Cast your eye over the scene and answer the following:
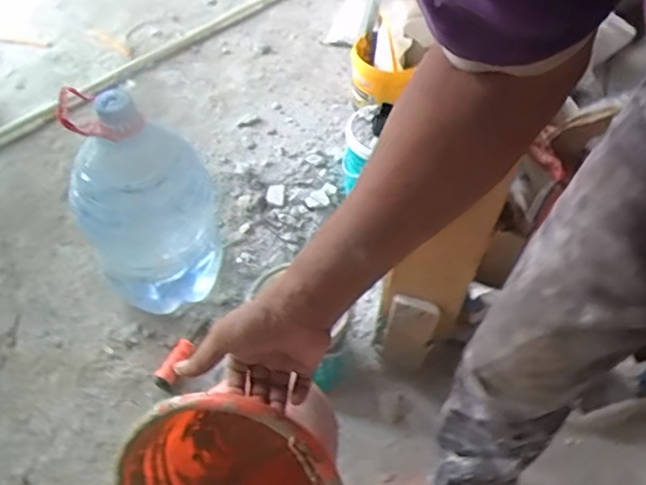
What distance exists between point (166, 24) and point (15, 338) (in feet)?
3.526

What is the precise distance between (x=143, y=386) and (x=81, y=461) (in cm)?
15.5

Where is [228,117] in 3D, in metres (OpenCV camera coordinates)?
(-0.246, -0.325, 1.520)

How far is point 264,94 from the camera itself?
1578 mm

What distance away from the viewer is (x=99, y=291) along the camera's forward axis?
1.156 m

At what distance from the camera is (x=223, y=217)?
1.294m

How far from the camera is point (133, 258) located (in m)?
1.002

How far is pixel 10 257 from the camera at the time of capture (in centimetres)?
118.0

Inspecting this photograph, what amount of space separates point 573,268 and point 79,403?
839 mm

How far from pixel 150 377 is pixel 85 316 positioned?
0.188 m

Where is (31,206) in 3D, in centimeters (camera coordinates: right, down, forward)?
(-63.7, -7.9, 127.6)

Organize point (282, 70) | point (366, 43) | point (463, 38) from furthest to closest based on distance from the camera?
point (282, 70) > point (366, 43) > point (463, 38)

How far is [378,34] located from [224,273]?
0.698 metres

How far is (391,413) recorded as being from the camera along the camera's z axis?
1.032 metres

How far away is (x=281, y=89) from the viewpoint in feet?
5.213

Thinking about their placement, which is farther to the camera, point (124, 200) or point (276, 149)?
point (276, 149)

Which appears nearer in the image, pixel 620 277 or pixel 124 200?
pixel 620 277

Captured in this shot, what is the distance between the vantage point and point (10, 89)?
156.6cm

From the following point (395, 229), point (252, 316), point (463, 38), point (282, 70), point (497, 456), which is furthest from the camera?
point (282, 70)

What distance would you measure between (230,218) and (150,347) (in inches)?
13.58

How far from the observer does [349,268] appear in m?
0.448

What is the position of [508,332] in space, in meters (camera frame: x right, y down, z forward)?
(0.190, 0.092, 0.600)

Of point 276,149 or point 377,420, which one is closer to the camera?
point 377,420
